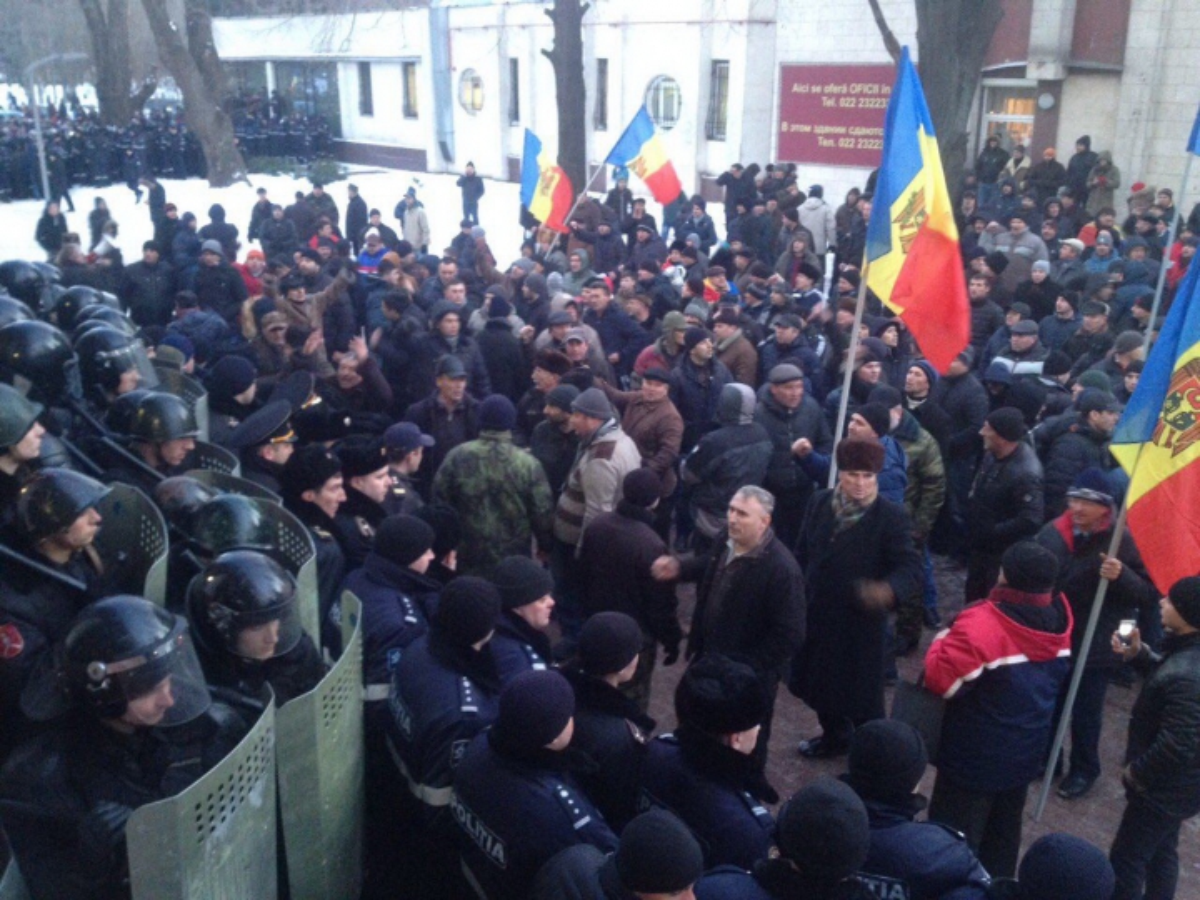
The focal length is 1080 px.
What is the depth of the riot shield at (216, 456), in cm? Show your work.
Opposite edges: (186, 459), (240, 466)
Physical span: about 27.0 cm
Apparent span = sqrt((240 - 186)^2 + (466 - 459)^2) = 54 px
Depth = focal length * physical span / apparent span = 1080 * 27.0 / 54 = 540.0 cm
